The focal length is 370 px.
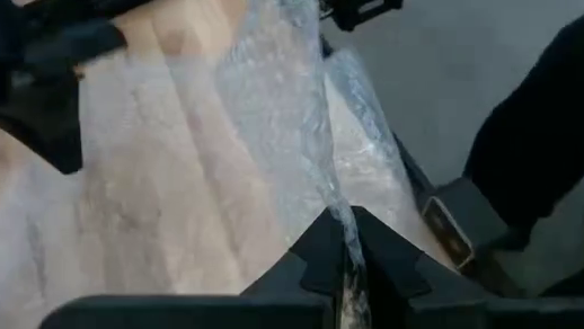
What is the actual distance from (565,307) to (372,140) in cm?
27.9

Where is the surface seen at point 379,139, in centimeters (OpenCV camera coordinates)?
(7.4, -2.2, 30.5)

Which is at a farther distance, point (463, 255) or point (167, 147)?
point (167, 147)

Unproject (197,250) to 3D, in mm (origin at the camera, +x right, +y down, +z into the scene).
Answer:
(-74, 68, 295)

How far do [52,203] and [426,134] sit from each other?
0.96 m

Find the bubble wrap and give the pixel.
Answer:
(303, 101)

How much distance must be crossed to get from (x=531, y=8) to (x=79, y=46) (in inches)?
56.46

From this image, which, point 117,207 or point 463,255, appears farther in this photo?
point 117,207

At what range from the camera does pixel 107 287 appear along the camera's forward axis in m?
0.30

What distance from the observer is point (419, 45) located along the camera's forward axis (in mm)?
1220

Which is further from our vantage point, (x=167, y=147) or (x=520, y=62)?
(x=520, y=62)

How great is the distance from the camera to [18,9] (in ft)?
0.91

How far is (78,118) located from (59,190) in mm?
85

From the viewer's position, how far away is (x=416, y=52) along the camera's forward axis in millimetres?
1211

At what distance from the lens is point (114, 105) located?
39.5cm

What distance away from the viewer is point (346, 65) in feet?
1.15

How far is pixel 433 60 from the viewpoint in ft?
3.88

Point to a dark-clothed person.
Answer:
[571,124]

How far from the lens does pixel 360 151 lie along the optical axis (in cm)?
30.5
